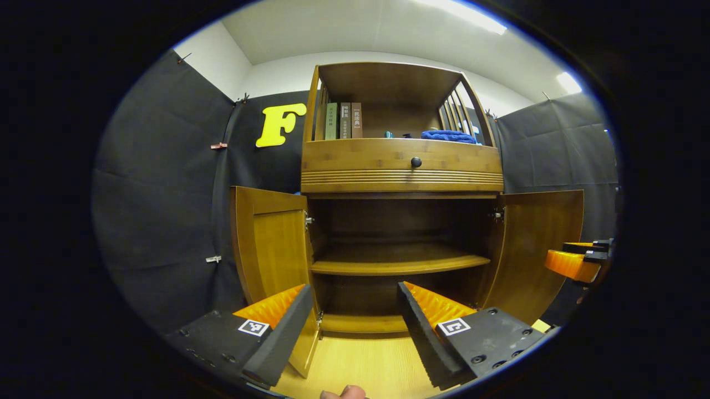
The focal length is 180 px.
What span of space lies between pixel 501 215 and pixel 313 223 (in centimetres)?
54.2

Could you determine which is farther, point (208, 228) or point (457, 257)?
point (208, 228)

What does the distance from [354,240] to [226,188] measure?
2.547ft

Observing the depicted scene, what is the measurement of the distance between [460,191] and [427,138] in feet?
0.730

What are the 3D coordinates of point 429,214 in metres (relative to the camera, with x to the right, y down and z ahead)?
(0.334, 0.060, 0.729)

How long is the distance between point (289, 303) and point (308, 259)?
351mm

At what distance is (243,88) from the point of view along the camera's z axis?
870 millimetres

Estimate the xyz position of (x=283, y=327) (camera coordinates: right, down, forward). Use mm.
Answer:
(-40, 81, 71)

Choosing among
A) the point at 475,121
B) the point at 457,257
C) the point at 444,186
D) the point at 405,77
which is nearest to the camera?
the point at 444,186

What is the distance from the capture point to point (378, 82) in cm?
60.2

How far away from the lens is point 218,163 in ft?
2.573

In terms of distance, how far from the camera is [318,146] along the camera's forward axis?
0.436 m

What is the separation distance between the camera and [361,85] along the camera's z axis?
62.3 centimetres

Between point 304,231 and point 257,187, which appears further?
point 257,187

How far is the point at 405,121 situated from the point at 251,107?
958mm

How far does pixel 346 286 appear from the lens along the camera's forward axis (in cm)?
78.0

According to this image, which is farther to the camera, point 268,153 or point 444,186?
point 268,153

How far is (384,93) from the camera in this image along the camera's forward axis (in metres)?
0.688

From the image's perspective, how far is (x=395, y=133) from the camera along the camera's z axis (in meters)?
0.807

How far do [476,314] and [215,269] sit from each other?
1131mm

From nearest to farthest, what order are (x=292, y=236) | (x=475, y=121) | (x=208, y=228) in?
(x=292, y=236)
(x=208, y=228)
(x=475, y=121)

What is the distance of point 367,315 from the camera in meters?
0.555

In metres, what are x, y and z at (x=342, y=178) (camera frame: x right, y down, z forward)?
(-0.027, -0.068, 0.425)
